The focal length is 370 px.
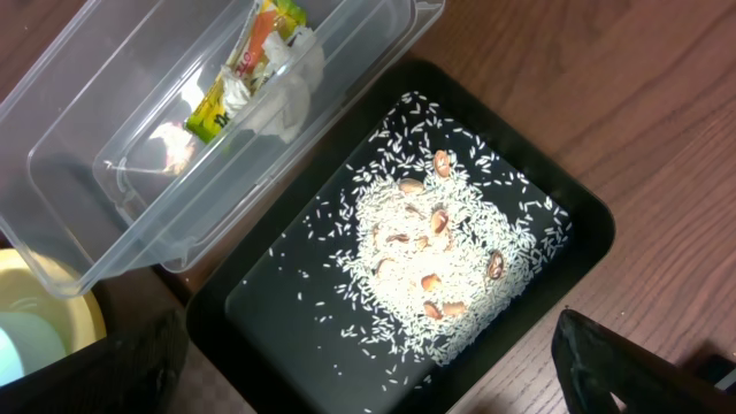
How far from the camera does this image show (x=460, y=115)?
0.920 ft

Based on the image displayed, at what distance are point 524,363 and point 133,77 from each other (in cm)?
37.2

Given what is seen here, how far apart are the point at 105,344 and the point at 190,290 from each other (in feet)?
0.905

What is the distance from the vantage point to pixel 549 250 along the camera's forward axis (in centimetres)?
27.0

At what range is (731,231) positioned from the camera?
0.251 m

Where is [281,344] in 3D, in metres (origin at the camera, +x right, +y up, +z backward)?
(-0.069, -0.115, -0.307)

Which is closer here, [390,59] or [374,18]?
[374,18]

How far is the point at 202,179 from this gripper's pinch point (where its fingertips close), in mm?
169

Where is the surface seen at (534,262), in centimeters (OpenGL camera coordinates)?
(12.4, -4.2, -27.2)

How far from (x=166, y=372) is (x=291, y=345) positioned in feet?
0.761

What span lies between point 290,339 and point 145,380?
235mm

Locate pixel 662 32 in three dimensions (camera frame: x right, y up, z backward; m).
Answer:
(0.210, 0.122, -0.260)

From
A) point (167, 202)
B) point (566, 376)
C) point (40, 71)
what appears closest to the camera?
point (566, 376)

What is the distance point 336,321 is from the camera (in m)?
0.299

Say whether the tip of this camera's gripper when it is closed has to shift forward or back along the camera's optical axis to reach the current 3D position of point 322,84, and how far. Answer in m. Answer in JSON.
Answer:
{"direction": "forward", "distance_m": 0.155}

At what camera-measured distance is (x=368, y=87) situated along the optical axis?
0.968 ft

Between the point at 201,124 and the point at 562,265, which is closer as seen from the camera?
the point at 562,265

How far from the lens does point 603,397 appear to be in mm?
81

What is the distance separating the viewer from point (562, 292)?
250 millimetres

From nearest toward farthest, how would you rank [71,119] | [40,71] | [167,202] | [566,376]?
[566,376]
[167,202]
[40,71]
[71,119]

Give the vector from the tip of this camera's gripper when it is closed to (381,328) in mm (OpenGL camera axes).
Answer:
(13, -62, -197)

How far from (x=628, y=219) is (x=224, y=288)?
31.4 cm

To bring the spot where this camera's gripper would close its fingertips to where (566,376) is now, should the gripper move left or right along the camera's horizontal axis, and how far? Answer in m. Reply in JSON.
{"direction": "right", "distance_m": 0.049}

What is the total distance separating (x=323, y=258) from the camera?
30.2 centimetres

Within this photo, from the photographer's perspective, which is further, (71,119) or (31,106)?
(71,119)

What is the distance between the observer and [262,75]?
29.2cm

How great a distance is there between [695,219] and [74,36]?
1.409 feet
